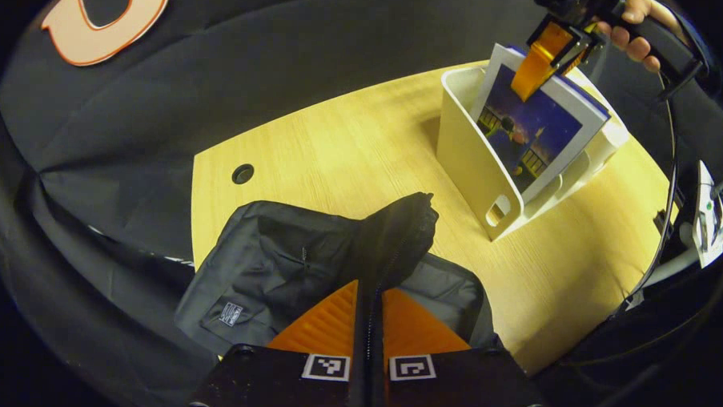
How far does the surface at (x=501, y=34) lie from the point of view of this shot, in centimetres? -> It's about 45 cm away.
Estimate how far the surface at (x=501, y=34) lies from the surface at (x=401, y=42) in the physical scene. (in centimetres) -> 31 cm
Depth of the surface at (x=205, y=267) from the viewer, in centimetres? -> 31 cm.
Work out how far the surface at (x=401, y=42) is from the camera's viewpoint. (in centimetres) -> About 43 cm from the camera.
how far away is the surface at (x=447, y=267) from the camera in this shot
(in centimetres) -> It's roughly 32 cm from the lens.
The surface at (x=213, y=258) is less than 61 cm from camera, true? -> yes
